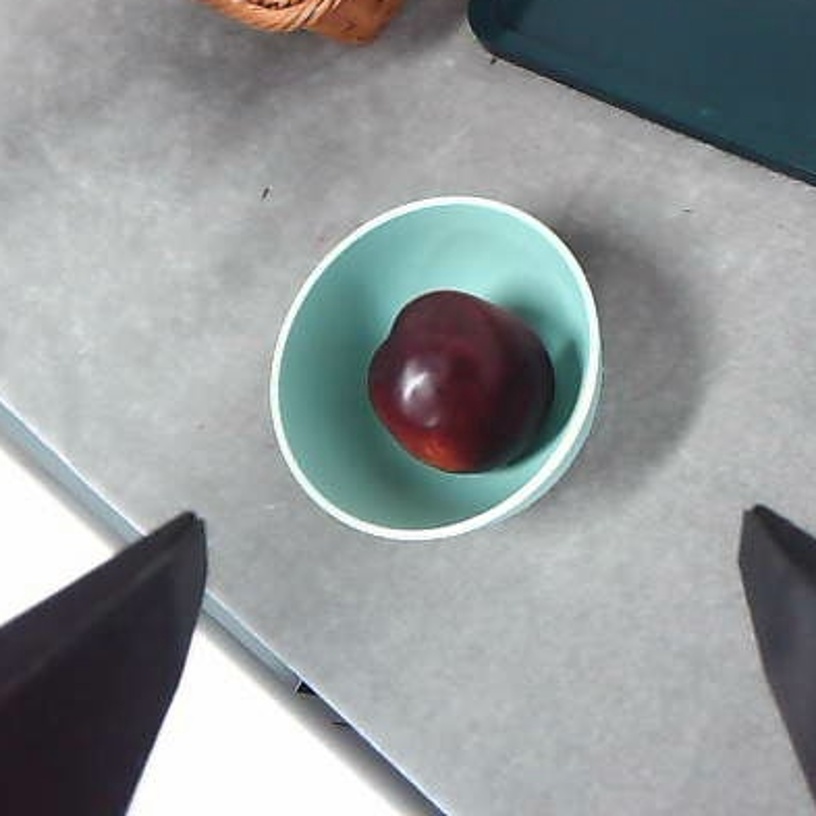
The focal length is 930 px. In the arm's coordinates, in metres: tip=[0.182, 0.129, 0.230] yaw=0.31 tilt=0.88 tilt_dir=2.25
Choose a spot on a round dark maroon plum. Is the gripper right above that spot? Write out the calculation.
Round dark maroon plum: at (457, 383)
Where the gripper would land: (734, 667)
Error right in the image ≈ -0.067 m
Error up in the image ≈ 0.082 m
Image right, in the arm's axes = (cos(yaw), sin(yaw)) = (cos(0.31), sin(0.31)) = (0.952, 0.305)
Image up, in the arm's axes = (-sin(yaw), cos(yaw)) = (-0.305, 0.952)
Move = error right × image right + error up × image up = -0.067 × (0.952, 0.305) + 0.082 × (-0.305, 0.952) = (-0.089, 0.058) m
Goal = tip + move = (0.182, 0.129) + (-0.089, 0.058) = (0.093, 0.187) m
Length of the move = √((-0.089)² + 0.058²) = 0.106 m
Lined up (within 0.02 m)? 0.106 ≥ 0.02, so no
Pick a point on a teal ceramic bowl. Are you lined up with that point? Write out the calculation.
Teal ceramic bowl: at (337, 445)
Where the gripper would land: (734, 667)
Error right in the image ≈ -0.124 m
Error up in the image ≈ 0.074 m
Image right, in the arm's axes = (cos(yaw), sin(yaw)) = (cos(0.31), sin(0.31)) = (0.952, 0.305)
Image up, in the arm's axes = (-sin(yaw), cos(yaw)) = (-0.305, 0.952)
Move = error right × image right + error up × image up = -0.124 × (0.952, 0.305) + 0.074 × (-0.305, 0.952) = (-0.141, 0.033) m
Goal = tip + move = (0.182, 0.129) + (-0.141, 0.033) = (0.041, 0.162) m
Length of the move = √((-0.141)² + 0.033²) = 0.145 m
Lined up (within 0.02 m)? 0.145 ≥ 0.02, so no
